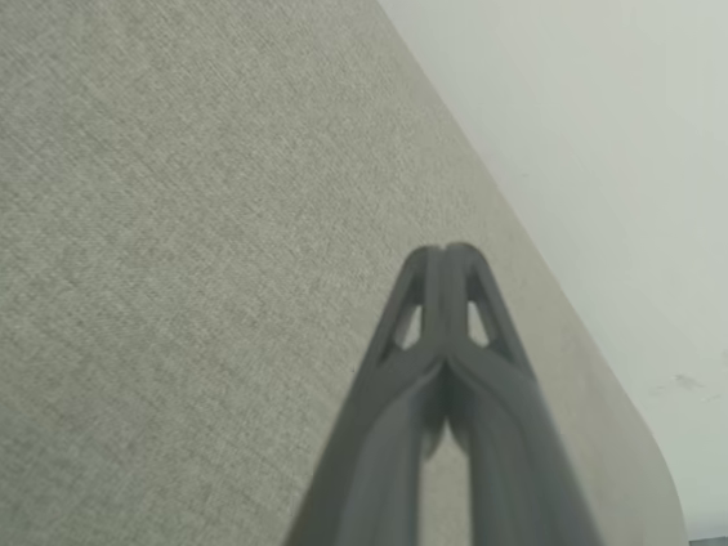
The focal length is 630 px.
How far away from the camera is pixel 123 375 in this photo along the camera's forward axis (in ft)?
0.613

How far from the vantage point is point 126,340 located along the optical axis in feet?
0.621

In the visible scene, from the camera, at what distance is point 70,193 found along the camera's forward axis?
18.7 cm

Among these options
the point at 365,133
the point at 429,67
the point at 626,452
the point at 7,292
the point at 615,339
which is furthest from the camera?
the point at 615,339

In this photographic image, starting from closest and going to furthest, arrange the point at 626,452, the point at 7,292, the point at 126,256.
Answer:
the point at 7,292 < the point at 126,256 < the point at 626,452

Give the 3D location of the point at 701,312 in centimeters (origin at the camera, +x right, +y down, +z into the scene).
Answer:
(44.6, 5.5, 78.2)

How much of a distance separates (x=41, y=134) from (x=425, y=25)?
0.484 m

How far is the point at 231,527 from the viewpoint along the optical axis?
0.661 feet

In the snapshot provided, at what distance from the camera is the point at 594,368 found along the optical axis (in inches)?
21.10

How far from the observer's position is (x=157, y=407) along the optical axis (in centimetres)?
19.2

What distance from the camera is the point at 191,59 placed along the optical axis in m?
0.237

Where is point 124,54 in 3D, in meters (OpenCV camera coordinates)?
(-0.077, -0.071, 0.214)

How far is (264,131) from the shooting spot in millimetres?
258

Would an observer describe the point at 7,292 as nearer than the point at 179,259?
Yes

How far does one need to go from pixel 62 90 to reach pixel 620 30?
521mm

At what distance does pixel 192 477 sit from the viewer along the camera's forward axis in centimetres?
19.6

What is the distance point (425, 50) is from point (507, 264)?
29.1 cm

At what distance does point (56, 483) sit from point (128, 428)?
21 millimetres

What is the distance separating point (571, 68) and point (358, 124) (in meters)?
0.368

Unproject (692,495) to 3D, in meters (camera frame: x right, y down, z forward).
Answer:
(0.586, 0.404, 1.079)

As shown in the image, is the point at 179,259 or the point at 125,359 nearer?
the point at 125,359

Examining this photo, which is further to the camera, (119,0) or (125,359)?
(119,0)

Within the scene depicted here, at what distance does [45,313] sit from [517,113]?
1.823ft
